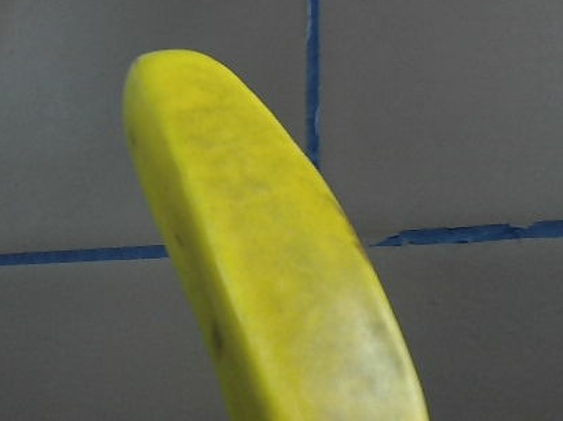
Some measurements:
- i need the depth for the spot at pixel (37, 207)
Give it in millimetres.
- 525 millimetres.
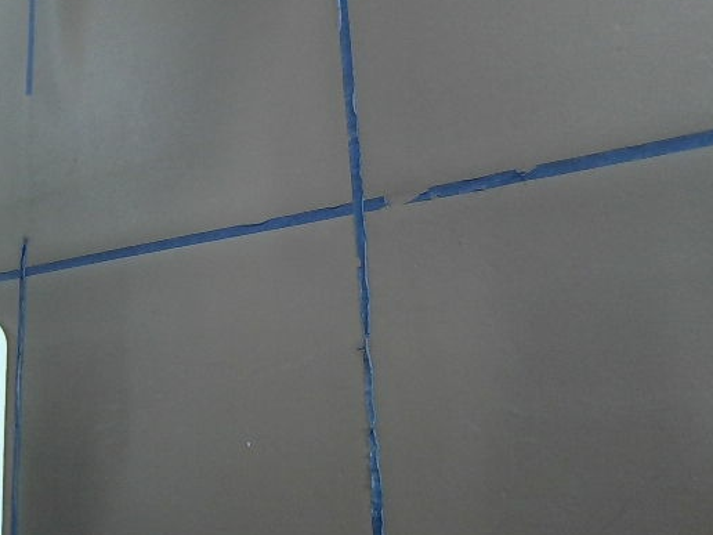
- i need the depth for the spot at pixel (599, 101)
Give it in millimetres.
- 445 millimetres.
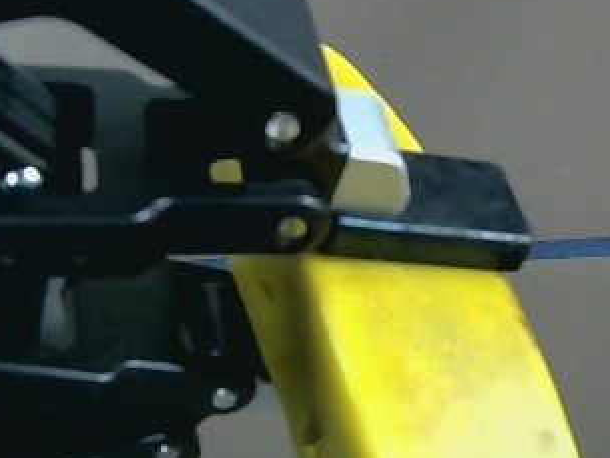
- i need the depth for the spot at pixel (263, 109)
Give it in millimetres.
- 145 millimetres.
